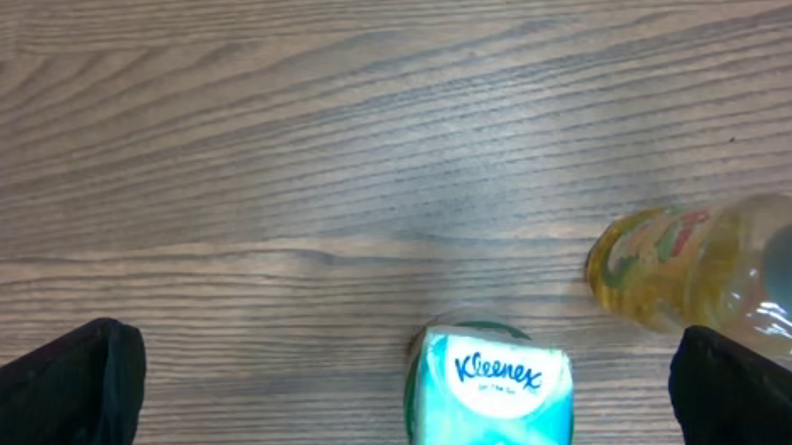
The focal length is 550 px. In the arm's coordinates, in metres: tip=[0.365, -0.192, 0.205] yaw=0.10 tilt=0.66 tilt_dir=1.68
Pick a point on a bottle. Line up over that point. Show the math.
Bottle: pixel (760, 268)
Where the gripper would land: (401, 299)
Error right in the image: about 0.106 m
Error up in the image: about 0.015 m
Image right, in the arm's axes = (cos(yaw), sin(yaw)) = (cos(0.10), sin(0.10)) = (0.995, 0.100)
Image up, in the arm's axes = (-sin(yaw), cos(yaw)) = (-0.100, 0.995)
Move = error right * image right + error up * image up = 0.106 * (0.995, 0.100) + 0.015 * (-0.100, 0.995) = (0.104, 0.026) m
Goal = tip + move = (0.365, -0.192) + (0.104, 0.026) = (0.469, -0.166) m
Length of the move = sqrt(0.104^2 + 0.026^2) = 0.107 m
Lined up before moving (within 0.02 m)? 0.107 >= 0.02, so no
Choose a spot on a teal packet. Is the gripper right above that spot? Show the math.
Teal packet: pixel (489, 388)
Where the gripper would land: (401, 299)
Error right in the image: about 0.031 m
Error up in the image: about -0.025 m
Image right, in the arm's axes = (cos(yaw), sin(yaw)) = (cos(0.10), sin(0.10)) = (0.995, 0.100)
Image up, in the arm's axes = (-sin(yaw), cos(yaw)) = (-0.100, 0.995)
Move = error right * image right + error up * image up = 0.031 * (0.995, 0.100) + (-0.025) * (-0.100, 0.995) = (0.033, -0.022) m
Goal = tip + move = (0.365, -0.192) + (0.033, -0.022) = (0.398, -0.214) m
Length of the move = sqrt(0.033^2 + (-0.022)^2) = 0.040 m
Lined up (within 0.02 m)? 0.040 >= 0.02, so no
